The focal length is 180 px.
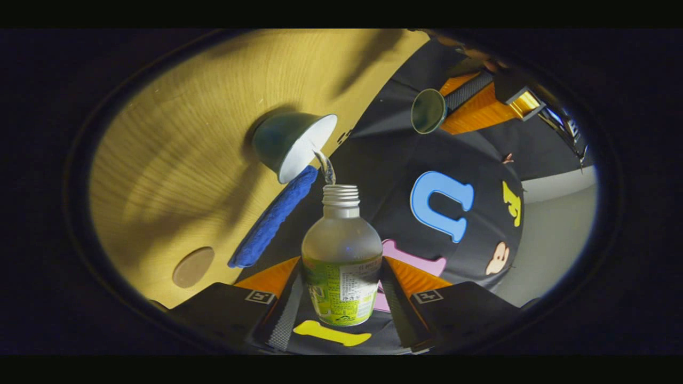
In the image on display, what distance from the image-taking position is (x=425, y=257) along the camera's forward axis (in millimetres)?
505

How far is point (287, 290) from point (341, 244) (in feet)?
0.17

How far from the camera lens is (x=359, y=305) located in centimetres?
11.0

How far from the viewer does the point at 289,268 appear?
0.381 ft

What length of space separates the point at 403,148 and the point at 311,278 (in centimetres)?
57.7

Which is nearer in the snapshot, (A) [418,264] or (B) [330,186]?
(B) [330,186]

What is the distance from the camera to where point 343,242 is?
0.11 metres

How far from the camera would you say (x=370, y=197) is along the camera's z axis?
0.59m

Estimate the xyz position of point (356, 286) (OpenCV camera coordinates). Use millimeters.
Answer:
(10, 73, 106)

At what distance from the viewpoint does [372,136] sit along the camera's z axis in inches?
22.28

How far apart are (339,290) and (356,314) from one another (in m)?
0.04

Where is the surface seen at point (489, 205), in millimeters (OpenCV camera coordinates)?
(640, 45, 540)

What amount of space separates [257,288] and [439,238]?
60.7cm

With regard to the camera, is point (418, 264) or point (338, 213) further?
point (418, 264)

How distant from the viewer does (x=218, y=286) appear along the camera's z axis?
6.8 cm

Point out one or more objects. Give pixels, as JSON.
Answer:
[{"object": "water bottle", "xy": [342, 266]}, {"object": "blue cloth", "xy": [272, 218]}, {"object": "wooden table", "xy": [181, 133]}, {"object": "teacup", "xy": [291, 144]}, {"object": "round coaster", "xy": [193, 266]}]

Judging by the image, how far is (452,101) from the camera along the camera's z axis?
149mm

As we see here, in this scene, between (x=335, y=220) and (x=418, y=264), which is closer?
(x=335, y=220)
